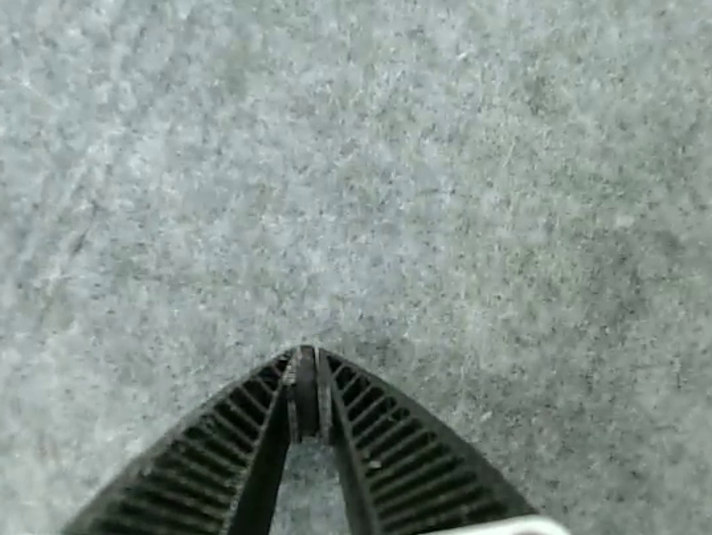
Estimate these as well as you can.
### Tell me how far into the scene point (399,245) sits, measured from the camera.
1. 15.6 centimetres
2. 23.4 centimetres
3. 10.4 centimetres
1.

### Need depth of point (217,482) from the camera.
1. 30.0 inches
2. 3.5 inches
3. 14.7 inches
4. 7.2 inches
2.

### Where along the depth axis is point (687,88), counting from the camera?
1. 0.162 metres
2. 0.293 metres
1.

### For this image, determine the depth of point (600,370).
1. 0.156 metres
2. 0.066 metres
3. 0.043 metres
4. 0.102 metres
1.

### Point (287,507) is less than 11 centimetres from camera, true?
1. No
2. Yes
1.

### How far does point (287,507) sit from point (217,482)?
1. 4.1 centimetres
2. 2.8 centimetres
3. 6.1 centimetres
3.

